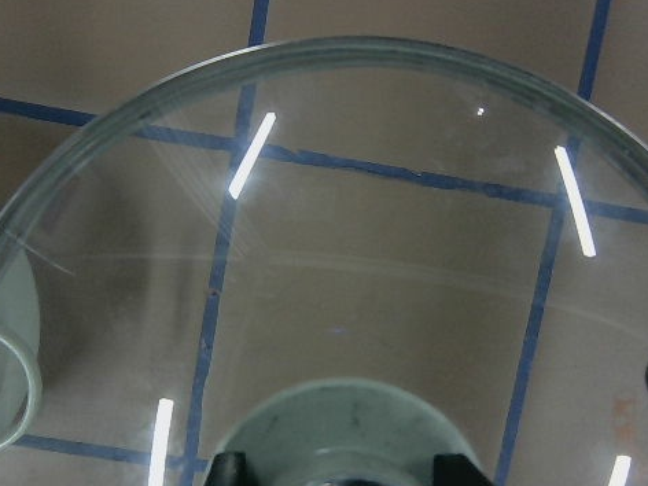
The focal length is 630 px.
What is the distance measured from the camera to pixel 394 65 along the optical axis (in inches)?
7.62

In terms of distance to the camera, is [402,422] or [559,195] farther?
[559,195]

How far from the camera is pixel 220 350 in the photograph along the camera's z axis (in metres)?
0.467

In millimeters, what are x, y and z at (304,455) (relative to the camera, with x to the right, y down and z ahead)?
(-5, 48, 143)

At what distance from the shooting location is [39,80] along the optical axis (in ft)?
1.407

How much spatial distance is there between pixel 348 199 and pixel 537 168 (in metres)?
0.135

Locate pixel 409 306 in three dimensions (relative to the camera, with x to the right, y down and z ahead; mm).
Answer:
(62, 47, 465)

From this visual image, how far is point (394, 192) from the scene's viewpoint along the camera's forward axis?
45.4 centimetres

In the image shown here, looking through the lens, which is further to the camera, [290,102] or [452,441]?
[290,102]

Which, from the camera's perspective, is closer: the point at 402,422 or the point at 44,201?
the point at 402,422

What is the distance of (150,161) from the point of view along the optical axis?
0.382 meters

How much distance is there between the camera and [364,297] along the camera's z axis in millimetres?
460

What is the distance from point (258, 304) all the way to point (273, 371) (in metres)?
0.053

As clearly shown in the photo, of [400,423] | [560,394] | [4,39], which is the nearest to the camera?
[400,423]

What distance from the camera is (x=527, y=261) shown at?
1.516 ft

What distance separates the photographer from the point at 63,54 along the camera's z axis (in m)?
0.428

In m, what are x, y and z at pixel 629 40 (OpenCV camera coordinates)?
(0.217, -0.144, 0.460)

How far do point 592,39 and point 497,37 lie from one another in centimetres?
6.8

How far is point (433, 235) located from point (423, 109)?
8.9 cm

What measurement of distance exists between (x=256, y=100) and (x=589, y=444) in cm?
35.9

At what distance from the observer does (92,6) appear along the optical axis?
42.6 centimetres

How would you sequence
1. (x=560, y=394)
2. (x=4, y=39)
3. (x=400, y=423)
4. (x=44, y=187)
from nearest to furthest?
(x=400, y=423)
(x=44, y=187)
(x=4, y=39)
(x=560, y=394)

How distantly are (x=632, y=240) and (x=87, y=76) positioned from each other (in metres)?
0.397
